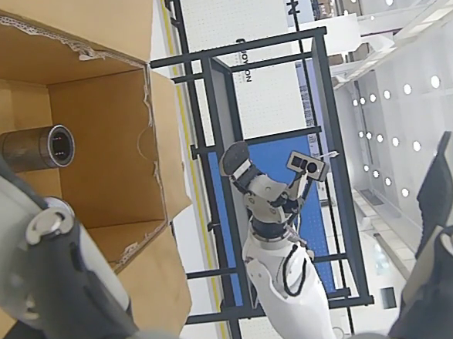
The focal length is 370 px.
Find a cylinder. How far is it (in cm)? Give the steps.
Pixel: (35, 147)
Endpoints: (33, 128), (38, 170)
Apparent span = √((38 - 33)² + (170 - 128)²) = 42 px
Real span ≈ 5.0 cm
Distance = focal length × real span / apparent span = 370 × 5.0 / 42 = 44.0 cm
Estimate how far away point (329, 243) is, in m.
3.293
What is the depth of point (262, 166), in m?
3.309
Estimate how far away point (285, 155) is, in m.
3.292
